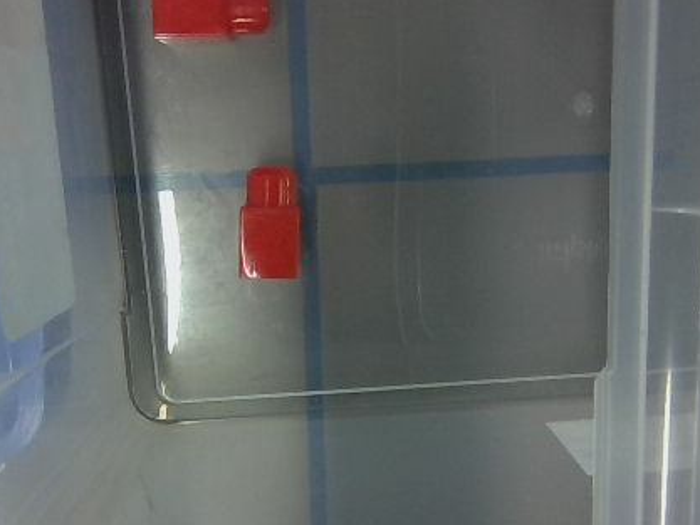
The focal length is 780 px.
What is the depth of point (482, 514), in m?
0.475
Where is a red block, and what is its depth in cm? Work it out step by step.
Location: (272, 212)
Edge pixels: (269, 168), (269, 277)
Span in pixels = 277 - 168 = 109 px
Real span: about 5.8 cm
Distance = focal length * real span / span in pixels = 780 * 5.8 / 109 = 41.5 cm
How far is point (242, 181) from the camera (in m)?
0.435
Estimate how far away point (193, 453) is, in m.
0.465
